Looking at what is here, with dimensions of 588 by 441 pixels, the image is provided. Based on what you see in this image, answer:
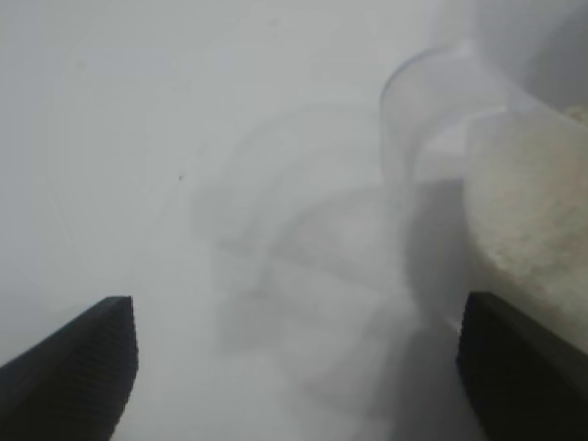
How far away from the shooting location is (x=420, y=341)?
141 millimetres

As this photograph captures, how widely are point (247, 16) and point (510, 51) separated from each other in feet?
0.437

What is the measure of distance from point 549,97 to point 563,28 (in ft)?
0.149

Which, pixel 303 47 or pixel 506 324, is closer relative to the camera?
pixel 506 324

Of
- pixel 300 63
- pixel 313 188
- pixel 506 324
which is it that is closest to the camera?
pixel 506 324

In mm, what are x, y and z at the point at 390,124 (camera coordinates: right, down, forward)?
(38, -37, 198)

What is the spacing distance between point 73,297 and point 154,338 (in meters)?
0.036

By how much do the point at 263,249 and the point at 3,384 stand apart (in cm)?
9.7

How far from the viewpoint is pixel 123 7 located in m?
0.299

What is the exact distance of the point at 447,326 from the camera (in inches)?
5.61

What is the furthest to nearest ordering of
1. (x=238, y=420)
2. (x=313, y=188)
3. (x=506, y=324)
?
1. (x=313, y=188)
2. (x=238, y=420)
3. (x=506, y=324)

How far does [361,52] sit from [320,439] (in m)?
0.169

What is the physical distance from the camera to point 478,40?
220 millimetres

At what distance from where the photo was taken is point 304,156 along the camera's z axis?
0.649 feet

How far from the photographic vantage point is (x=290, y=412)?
0.136 m

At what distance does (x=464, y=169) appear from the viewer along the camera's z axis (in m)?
0.176

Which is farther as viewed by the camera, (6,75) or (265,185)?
(6,75)

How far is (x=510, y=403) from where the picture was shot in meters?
0.100

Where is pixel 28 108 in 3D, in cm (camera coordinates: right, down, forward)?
(-12.9, -5.4, 25.2)

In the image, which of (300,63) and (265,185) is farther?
(300,63)

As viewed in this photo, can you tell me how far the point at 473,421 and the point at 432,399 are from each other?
11mm

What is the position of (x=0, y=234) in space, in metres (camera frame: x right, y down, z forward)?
(-0.111, 0.005, 0.199)

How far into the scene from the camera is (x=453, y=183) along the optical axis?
0.174 m
